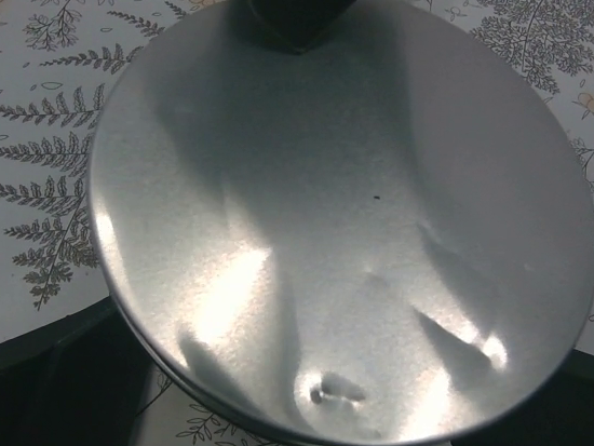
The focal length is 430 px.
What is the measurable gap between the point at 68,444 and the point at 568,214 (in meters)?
0.11

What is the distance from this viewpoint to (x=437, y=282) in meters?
0.06

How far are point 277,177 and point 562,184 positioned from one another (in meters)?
0.05

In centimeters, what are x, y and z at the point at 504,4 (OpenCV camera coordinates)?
(12.5, -13.1, 25.9)

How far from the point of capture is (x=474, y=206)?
0.223 ft

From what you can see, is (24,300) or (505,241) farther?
(24,300)

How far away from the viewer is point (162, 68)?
7.1cm

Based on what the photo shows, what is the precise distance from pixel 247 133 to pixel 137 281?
0.094 feet

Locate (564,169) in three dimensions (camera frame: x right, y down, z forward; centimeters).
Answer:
(4.6, -0.9, 7.4)

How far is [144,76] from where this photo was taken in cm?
7.0

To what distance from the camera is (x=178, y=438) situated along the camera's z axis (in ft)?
0.44

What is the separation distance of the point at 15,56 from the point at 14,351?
6.25 inches

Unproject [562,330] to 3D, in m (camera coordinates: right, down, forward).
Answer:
(0.039, 0.016, 0.061)

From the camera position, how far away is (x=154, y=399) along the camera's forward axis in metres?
0.14

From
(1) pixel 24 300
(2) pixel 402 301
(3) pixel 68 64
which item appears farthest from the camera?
(3) pixel 68 64

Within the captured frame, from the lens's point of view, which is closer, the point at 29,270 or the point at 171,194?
the point at 171,194

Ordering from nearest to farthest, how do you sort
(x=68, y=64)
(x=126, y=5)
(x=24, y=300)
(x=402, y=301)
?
(x=402, y=301)
(x=24, y=300)
(x=68, y=64)
(x=126, y=5)

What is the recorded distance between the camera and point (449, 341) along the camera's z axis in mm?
58

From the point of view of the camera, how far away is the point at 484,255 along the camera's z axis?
0.212ft

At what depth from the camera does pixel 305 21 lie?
0.07 metres

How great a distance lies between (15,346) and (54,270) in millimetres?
70

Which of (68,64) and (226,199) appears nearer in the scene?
(226,199)
